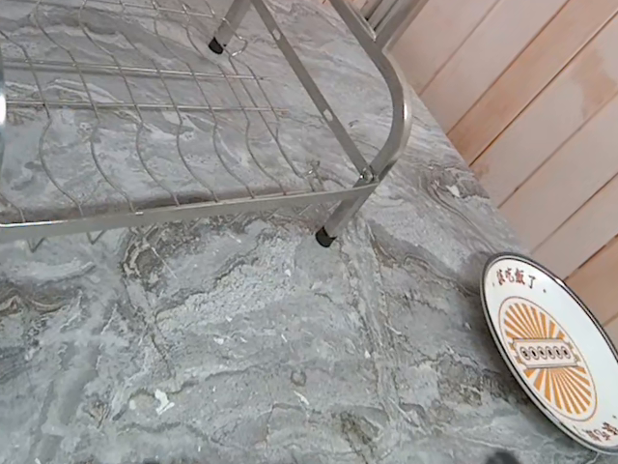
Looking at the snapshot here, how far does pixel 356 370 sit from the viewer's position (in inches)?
19.85

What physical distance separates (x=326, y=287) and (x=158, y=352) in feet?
0.52

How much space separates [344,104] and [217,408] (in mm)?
391

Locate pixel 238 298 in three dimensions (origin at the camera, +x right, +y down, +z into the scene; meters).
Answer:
(-0.050, 0.041, 0.480)

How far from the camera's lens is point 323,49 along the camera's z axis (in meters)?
0.77

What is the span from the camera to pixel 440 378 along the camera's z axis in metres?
0.55

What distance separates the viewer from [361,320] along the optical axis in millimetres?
538

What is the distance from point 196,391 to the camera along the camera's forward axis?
1.387ft

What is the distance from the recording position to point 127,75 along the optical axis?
0.55 meters

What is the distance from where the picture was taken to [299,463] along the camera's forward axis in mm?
437

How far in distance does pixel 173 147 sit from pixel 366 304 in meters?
0.20

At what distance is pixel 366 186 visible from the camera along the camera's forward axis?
1.655ft

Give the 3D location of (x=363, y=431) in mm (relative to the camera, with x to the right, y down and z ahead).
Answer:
(39, 125, 479)

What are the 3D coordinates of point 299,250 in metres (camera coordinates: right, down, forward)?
(-0.007, 0.011, 0.545)

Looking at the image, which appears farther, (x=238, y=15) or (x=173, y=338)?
(x=238, y=15)

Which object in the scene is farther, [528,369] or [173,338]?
[528,369]

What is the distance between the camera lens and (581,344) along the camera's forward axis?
0.68 metres

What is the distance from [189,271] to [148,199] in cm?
6.0

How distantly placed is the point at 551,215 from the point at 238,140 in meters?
0.43

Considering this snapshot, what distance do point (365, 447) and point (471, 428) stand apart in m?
0.11

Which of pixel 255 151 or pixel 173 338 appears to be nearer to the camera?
pixel 173 338
